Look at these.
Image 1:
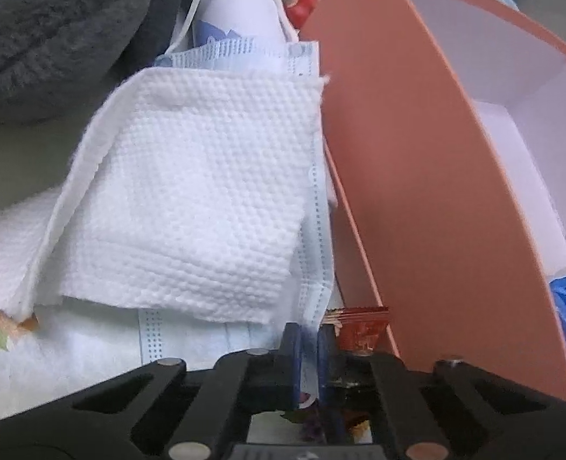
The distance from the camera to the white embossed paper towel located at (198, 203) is 16 cm.
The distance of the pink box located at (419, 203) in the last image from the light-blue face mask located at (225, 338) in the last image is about 11 cm.
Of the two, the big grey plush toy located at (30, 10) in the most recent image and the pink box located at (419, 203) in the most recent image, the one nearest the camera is the big grey plush toy.
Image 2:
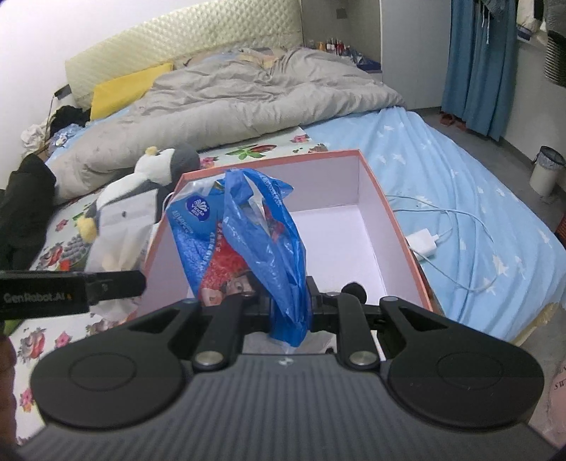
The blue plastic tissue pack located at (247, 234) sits 13 cm from the camera.
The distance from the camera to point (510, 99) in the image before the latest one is 39 cm.
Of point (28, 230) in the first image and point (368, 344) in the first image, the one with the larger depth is point (368, 344) in the first image.
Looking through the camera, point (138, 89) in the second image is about 137 cm away.
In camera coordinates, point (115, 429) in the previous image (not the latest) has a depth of 6 cm.
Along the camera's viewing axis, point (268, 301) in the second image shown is 10 cm out.
